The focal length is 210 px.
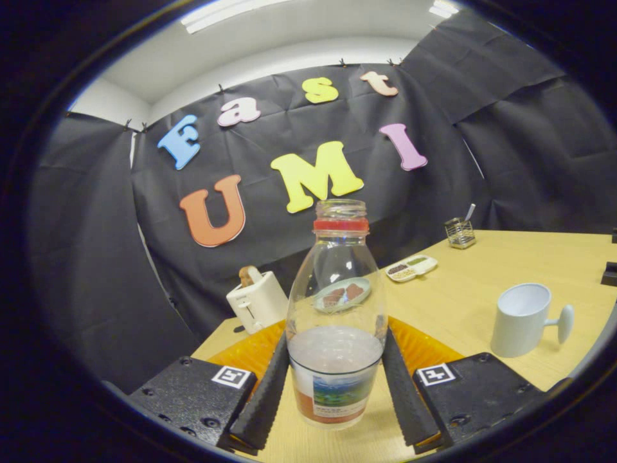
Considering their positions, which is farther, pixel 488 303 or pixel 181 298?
pixel 181 298

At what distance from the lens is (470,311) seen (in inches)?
10.00

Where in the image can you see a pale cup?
(520, 318)

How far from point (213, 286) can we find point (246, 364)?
2.817ft

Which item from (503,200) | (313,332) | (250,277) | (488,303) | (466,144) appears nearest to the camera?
(313,332)

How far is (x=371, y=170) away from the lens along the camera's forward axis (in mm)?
850

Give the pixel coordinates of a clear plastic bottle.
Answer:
(335, 308)

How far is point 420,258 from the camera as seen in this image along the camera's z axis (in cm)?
61.8

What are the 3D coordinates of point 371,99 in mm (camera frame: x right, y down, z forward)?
(306, -830, 889)

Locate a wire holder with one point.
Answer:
(460, 233)

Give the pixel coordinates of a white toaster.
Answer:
(257, 299)

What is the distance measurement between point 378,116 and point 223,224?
0.954 m

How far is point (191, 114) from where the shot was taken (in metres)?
0.901

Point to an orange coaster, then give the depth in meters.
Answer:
[427,350], 0.078 meters

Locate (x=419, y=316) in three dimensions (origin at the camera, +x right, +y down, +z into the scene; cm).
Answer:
(20.7, 18.5, 32.9)

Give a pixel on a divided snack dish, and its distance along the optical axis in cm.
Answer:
(411, 267), 57.5 cm

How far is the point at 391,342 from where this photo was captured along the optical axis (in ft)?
0.311

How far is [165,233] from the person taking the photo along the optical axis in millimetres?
840

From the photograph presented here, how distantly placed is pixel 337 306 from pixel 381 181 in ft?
2.791

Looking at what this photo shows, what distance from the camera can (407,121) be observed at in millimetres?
871

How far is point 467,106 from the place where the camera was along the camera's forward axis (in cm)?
68.0

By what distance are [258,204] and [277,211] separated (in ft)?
0.294

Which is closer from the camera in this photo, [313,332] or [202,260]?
[313,332]
